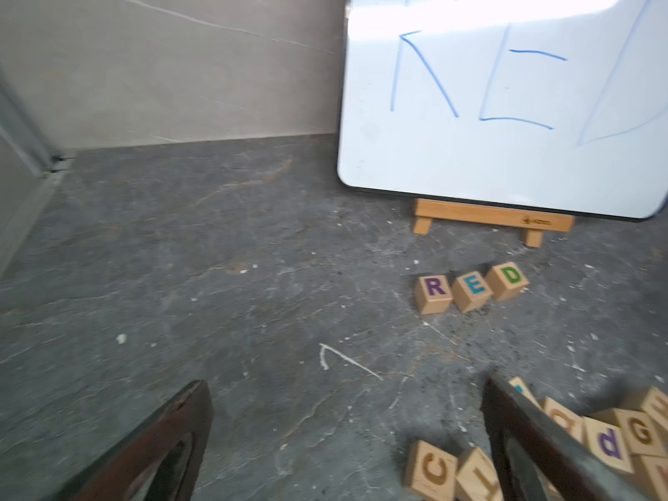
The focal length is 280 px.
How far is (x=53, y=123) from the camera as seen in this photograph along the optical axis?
447 mm

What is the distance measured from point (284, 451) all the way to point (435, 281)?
21.1 centimetres

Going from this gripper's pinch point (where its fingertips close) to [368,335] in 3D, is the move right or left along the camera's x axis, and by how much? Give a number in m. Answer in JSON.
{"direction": "right", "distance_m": 0.033}

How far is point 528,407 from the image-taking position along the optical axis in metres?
0.07

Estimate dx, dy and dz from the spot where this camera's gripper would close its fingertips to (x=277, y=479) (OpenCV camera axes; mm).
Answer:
(-48, 124, 136)

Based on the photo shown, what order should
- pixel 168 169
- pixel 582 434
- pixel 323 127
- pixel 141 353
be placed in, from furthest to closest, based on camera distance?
pixel 323 127
pixel 168 169
pixel 141 353
pixel 582 434

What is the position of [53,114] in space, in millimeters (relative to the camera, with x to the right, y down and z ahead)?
(-427, -195, 439)

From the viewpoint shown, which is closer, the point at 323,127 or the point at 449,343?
the point at 449,343

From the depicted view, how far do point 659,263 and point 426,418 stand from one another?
1.347 feet

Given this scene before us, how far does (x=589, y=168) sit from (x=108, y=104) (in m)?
0.68

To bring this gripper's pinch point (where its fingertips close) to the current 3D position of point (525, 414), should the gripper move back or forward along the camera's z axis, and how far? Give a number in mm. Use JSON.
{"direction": "back", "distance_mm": 25}

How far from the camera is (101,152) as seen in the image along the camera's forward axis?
0.46 m

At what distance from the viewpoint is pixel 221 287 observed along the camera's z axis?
1.070 ft

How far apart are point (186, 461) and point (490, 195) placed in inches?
14.98

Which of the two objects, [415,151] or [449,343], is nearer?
[449,343]

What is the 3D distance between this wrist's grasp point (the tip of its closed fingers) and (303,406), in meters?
0.19

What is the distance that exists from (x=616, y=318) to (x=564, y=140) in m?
0.21

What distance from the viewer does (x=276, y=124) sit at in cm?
51.0

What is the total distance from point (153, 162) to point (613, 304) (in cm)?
66.6

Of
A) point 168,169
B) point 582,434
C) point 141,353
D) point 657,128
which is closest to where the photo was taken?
point 582,434

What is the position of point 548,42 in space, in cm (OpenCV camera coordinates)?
(22.7, -20.6, 27.9)

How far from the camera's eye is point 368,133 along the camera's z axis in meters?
0.33

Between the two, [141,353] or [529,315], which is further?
[529,315]

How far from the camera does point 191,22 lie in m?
0.39

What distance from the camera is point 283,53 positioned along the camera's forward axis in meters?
0.43

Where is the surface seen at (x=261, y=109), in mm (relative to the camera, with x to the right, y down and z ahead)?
(-124, -232, 488)

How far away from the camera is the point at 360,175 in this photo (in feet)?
1.14
